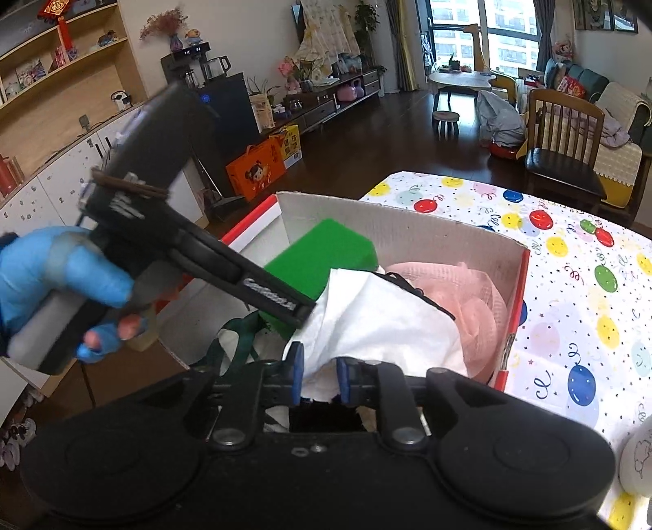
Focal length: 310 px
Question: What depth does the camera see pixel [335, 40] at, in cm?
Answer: 271.1 centimeters.

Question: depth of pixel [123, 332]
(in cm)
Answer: 14.2 centimeters.

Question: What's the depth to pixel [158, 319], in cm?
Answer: 25.0 centimeters.

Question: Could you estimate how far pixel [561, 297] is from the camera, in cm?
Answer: 28.6 centimeters.

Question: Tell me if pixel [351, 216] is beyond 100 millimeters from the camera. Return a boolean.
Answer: True

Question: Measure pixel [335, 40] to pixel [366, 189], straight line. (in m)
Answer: 2.325 meters.

